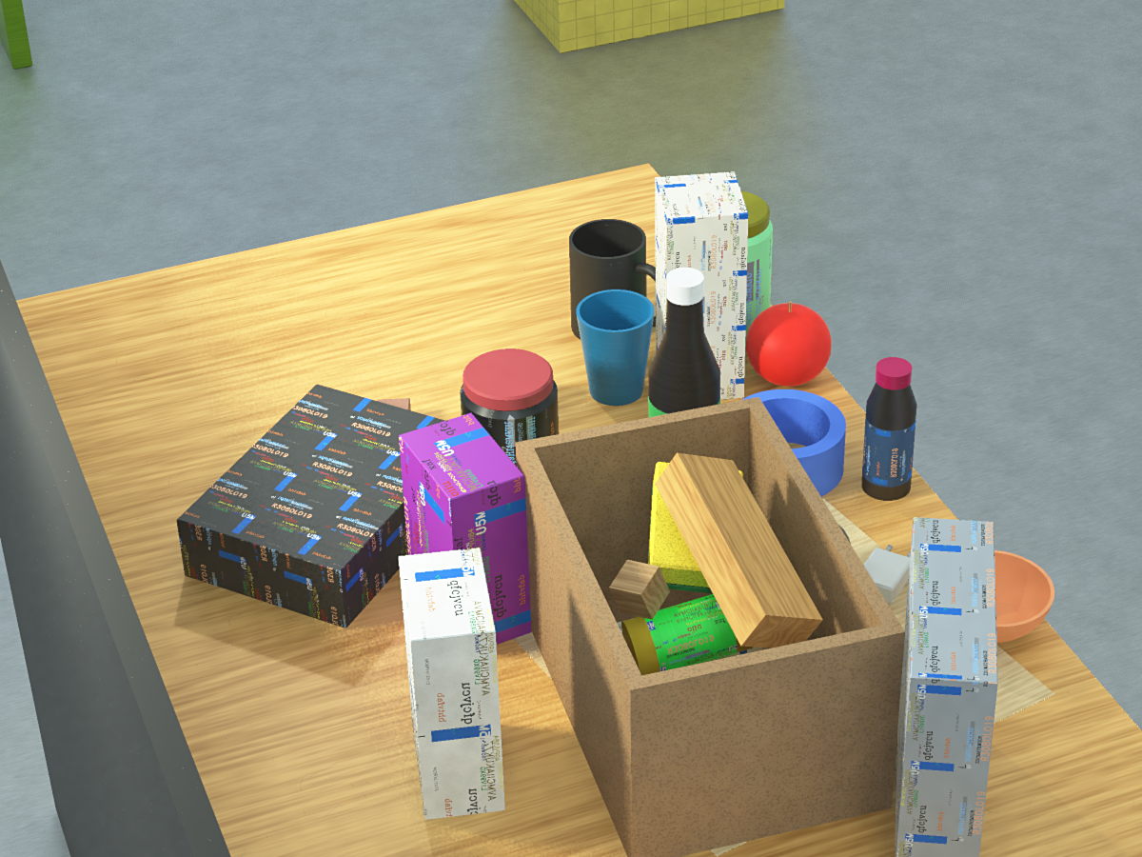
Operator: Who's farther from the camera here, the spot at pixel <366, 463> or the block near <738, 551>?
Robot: the spot at pixel <366, 463>
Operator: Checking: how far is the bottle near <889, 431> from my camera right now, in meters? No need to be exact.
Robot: 2.0 m
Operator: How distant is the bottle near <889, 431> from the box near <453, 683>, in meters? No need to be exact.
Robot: 0.5 m
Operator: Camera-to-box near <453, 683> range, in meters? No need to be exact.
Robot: 1.7 m
